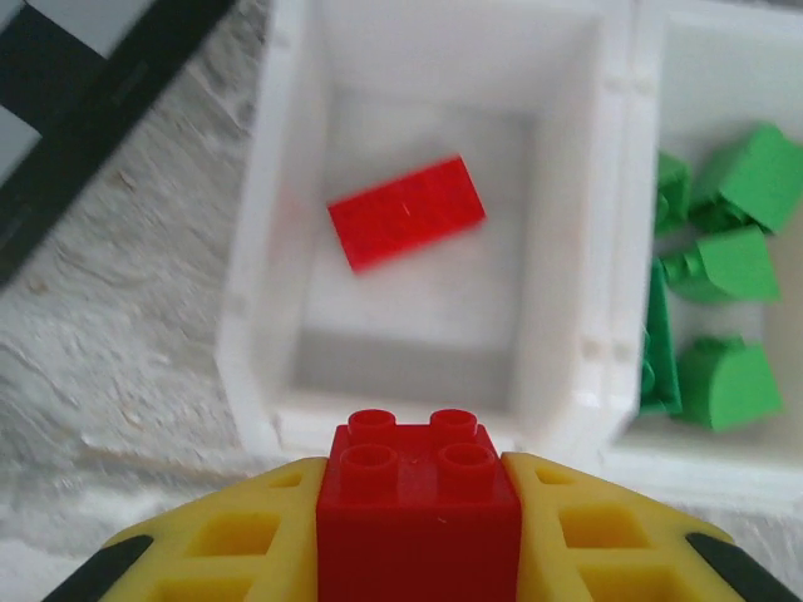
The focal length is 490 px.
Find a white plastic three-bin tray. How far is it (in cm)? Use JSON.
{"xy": [508, 322], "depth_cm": 23.1}
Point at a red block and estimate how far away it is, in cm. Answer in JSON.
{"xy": [419, 511], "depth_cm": 6.6}
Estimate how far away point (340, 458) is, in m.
0.077
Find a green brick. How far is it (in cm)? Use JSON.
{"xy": [725, 269], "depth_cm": 20.4}
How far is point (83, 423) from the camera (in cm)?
22.3
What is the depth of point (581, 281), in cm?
15.9
